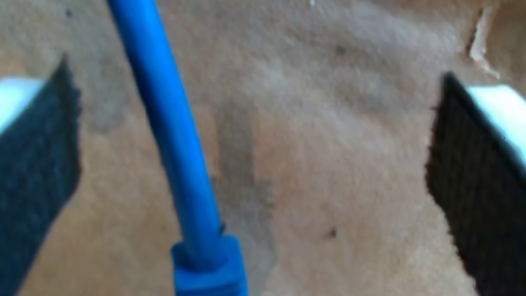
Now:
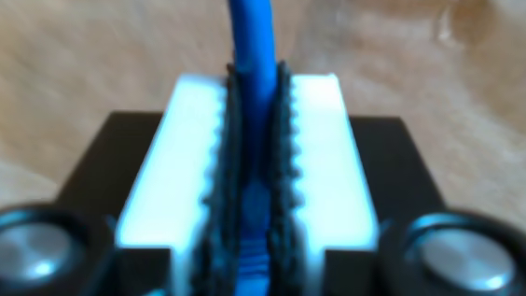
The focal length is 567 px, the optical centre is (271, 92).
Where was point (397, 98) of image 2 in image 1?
[393, 140]
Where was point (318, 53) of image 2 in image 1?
[279, 53]
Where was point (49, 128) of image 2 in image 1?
out of view
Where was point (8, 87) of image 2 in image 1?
out of view
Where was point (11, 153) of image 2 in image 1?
out of view
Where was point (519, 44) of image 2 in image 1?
out of view
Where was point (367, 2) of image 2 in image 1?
out of view
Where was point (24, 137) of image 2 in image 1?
out of view
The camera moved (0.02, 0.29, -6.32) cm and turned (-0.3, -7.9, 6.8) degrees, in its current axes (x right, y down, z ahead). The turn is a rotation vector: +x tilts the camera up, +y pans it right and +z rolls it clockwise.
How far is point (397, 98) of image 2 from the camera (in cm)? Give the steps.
Match in image 1: (393, 140)
Lens distortion: small
Corrected for the turn = (393, 140) rotated by (0.3, 7.9, -6.8) degrees = (483, 119)
Parallax in x = 483 - 397 = 86 px
Pixels from centre = 483 - 271 = 212 px
Depth = (focal length * move right - pixels from centre * move ahead) / parallax = (567 * 0.02 - 212 * (-6.32)) / 86 = (11.34 - (-1339.84)) / 86 = 1351.18 / 86 = 15.7 cm
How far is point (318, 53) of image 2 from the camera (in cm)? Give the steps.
Match in image 1: (279, 53)
Lens distortion: small
Corrected for the turn = (279, 53) rotated by (0.3, 7.9, -6.8) degrees = (353, 44)
Parallax in x = 353 - 318 = 35 px
Pixels from centre = 353 - 271 = 82 px
Depth = (focal length * move right - pixels from centre * move ahead) / parallax = (567 * 0.02 - 82 * (-6.32)) / 35 = (11.34 - (-518.24)) / 35 = 529.58 / 35 = 15.1 cm
